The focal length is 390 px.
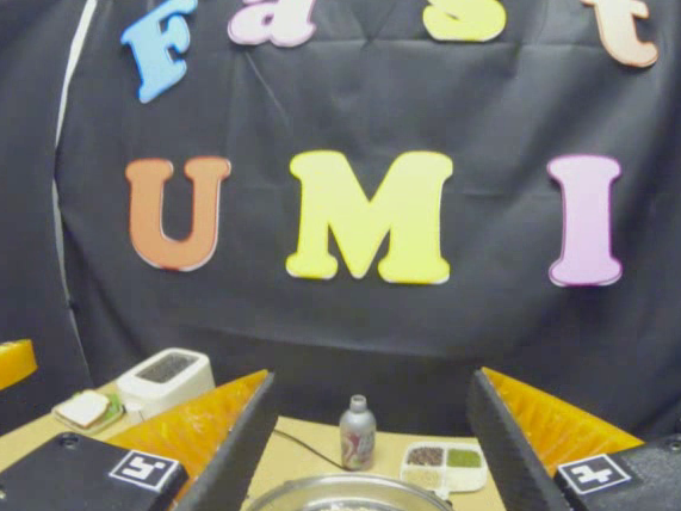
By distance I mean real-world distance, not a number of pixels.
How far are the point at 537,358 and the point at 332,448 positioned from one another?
475mm

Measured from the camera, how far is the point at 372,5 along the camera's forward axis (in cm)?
75.4

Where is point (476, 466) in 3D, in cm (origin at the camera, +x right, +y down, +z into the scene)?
(23.9, 44.9, 57.8)

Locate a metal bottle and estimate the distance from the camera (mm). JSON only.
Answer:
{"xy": [358, 433], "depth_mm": 572}

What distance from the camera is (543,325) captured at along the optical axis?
0.698 m

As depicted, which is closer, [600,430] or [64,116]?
[600,430]

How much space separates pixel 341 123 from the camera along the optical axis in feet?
2.620

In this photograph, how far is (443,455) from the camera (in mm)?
628

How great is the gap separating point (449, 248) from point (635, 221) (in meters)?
0.412

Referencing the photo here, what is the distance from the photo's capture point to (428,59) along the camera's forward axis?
2.415ft

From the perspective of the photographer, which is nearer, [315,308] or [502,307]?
[502,307]

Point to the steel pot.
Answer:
[351, 491]

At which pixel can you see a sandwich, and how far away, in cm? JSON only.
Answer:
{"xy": [87, 410], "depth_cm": 64.7}

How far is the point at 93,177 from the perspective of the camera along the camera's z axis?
37.96 inches

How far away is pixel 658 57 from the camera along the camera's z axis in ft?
1.783

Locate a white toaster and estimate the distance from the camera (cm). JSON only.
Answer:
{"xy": [165, 379], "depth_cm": 66.4}

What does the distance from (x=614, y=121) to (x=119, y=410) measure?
4.336 ft

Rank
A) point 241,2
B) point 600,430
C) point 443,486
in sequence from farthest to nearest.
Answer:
1. point 241,2
2. point 443,486
3. point 600,430

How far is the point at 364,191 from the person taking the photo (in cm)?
79.2

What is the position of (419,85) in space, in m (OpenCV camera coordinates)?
(0.167, -0.420, 0.749)

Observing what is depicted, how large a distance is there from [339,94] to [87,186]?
816 mm
